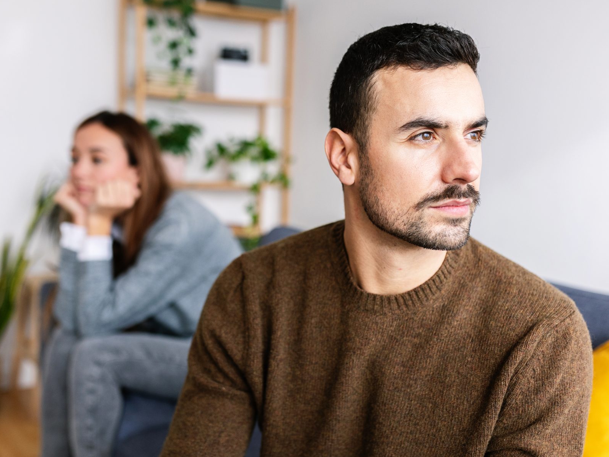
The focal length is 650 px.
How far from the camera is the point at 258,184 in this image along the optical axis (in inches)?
128

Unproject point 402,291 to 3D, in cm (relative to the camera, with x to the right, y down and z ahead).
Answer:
(16, 10, 104)

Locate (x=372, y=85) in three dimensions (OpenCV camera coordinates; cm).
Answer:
(10, -21, 96)

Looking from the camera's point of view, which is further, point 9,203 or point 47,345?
point 9,203

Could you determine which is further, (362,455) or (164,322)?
(164,322)

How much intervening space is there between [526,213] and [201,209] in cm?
98

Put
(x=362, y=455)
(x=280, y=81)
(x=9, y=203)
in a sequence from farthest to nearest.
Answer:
1. (x=280, y=81)
2. (x=9, y=203)
3. (x=362, y=455)

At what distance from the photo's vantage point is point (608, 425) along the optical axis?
3.29ft

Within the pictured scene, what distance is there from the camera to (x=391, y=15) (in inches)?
44.1

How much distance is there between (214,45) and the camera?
334 cm

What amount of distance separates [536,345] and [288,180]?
246cm

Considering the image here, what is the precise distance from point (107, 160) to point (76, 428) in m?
0.81

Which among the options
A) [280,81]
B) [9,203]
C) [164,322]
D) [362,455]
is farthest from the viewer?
[280,81]

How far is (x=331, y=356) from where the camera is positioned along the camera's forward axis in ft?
3.50

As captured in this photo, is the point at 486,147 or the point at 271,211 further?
the point at 271,211

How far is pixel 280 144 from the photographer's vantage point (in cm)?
351

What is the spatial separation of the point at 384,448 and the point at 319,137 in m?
2.02

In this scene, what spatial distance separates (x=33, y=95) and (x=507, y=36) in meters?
2.34

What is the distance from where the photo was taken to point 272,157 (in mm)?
3207

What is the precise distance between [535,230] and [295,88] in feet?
6.71

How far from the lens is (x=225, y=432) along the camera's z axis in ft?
3.66

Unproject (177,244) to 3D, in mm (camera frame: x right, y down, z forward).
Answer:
(-375, 48, 1913)

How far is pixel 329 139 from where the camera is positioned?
3.49 ft
